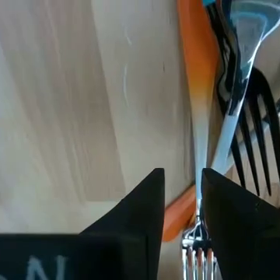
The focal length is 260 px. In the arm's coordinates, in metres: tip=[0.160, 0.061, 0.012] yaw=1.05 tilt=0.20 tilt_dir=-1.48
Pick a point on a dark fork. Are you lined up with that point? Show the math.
Dark fork: at (254, 92)
Where the gripper would land: (192, 157)
Offset right in the picture ≈ 0.024 m
Offset up in the picture ≈ 0.036 m
Picture right, in the arm's axes = (cos(yaw), sin(yaw)) = (cos(1.05), sin(1.05)) = (0.498, 0.867)
Picture up, in the arm's axes = (-sin(yaw), cos(yaw)) = (-0.867, 0.498)
Move = offset right * picture right + offset up * picture up = 0.024 * (0.498, 0.867) + 0.036 * (-0.867, 0.498) = (-0.019, 0.039) m
Target = tip + move = (0.160, 0.061) + (-0.019, 0.039) = (0.141, 0.100) m
Length of the move = sqrt((-0.019)^2 + 0.039^2) = 0.043 m
Lined up (within 0.02 m)? 0.043 >= 0.02, so no
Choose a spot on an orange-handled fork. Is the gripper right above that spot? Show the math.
Orange-handled fork: at (197, 85)
Where the gripper would land: (192, 157)
Offset right in the picture ≈ 0.001 m
Offset up in the picture ≈ 0.038 m
Picture right, in the arm's axes = (cos(yaw), sin(yaw)) = (cos(1.05), sin(1.05)) = (0.498, 0.867)
Picture up, in the arm's axes = (-sin(yaw), cos(yaw)) = (-0.867, 0.498)
Move = offset right * picture right + offset up * picture up = 0.001 * (0.498, 0.867) + 0.038 * (-0.867, 0.498) = (-0.032, 0.020) m
Target = tip + move = (0.160, 0.061) + (-0.032, 0.020) = (0.128, 0.081) m
Length of the move = sqrt((-0.032)^2 + 0.020^2) = 0.038 m
Lined up (within 0.02 m)? 0.038 >= 0.02, so no
